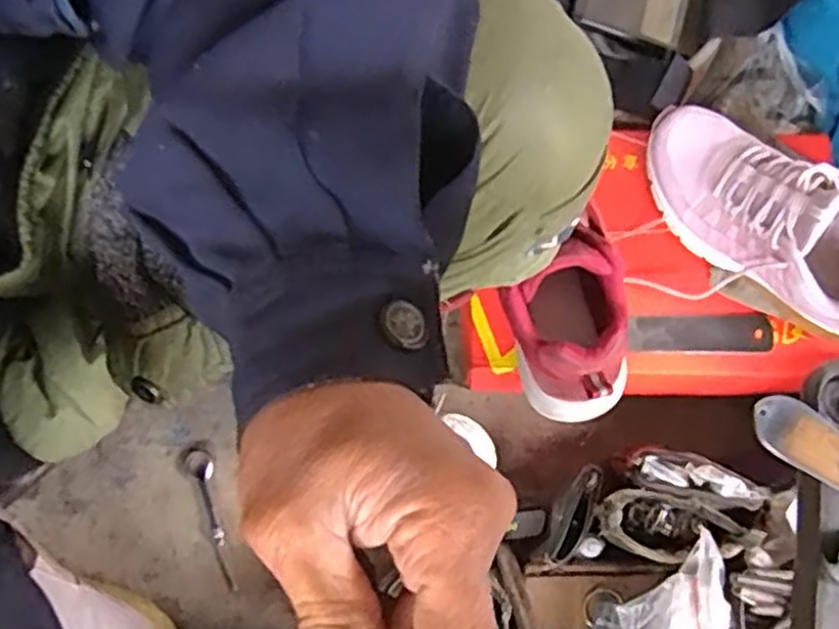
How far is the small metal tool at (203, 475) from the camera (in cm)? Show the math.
Edge pixels: (184, 449), (237, 588)
Real span across the view ~ 13.5 cm
Apparent span = sqrt((237 - 184)**2 + (588 - 449)**2) = 149 px
Focal length ~ 780 px
Depth = focal length * real span / apparent span = 780 * 13.5 / 149 = 70.7 cm
